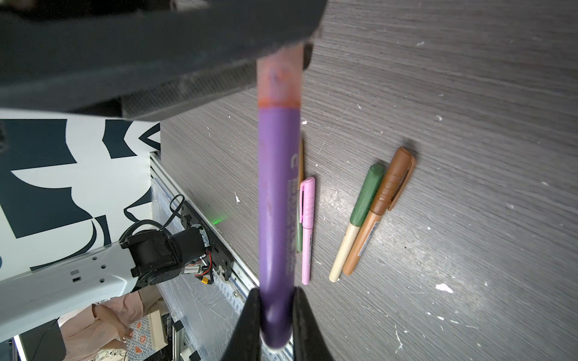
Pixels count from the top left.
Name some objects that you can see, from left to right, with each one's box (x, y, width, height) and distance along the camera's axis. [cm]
1. pink marker: [300, 177, 15, 108], 22.9 cm
2. green and beige marker: [329, 163, 56, 119], 17.9 cm
3. brown marker: [343, 147, 73, 129], 16.6 cm

